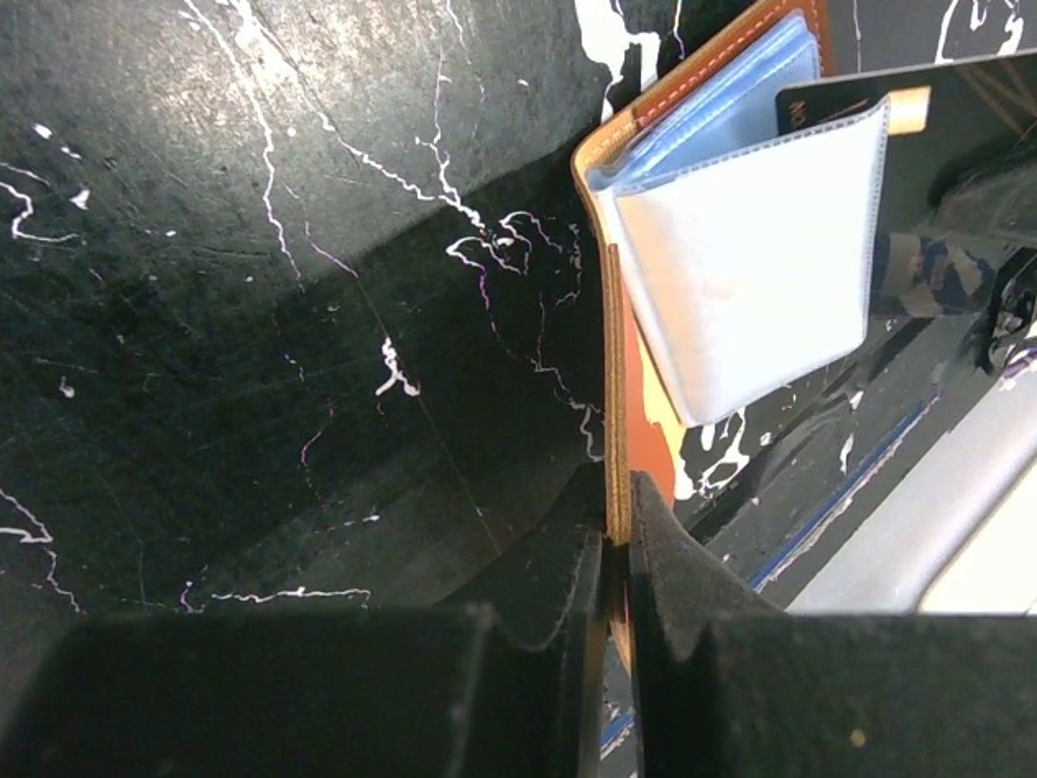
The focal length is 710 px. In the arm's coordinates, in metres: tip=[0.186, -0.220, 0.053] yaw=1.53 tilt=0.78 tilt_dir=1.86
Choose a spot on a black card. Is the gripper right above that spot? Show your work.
Black card: at (988, 96)
Spot straight below the gripper: (507, 399)
Offset right in the image ≈ 0.084 m
Offset up in the image ≈ 0.066 m
Image right, in the arm's axes = (cos(yaw), sin(yaw)) = (cos(1.53), sin(1.53)) = (0.041, 0.999)
Image up, in the arm's axes = (-sin(yaw), cos(yaw)) = (-0.999, 0.041)
Move = offset right * image right + offset up * image up = 0.084 * (0.041, 0.999) + 0.066 * (-0.999, 0.041) = (-0.062, 0.087) m
Target = tip + move = (0.186, -0.220) + (-0.062, 0.087) = (0.124, -0.133) m
Length of the move = sqrt((-0.062)^2 + 0.087^2) = 0.107 m
Lined up (within 0.02 m)? 0.107 >= 0.02, so no
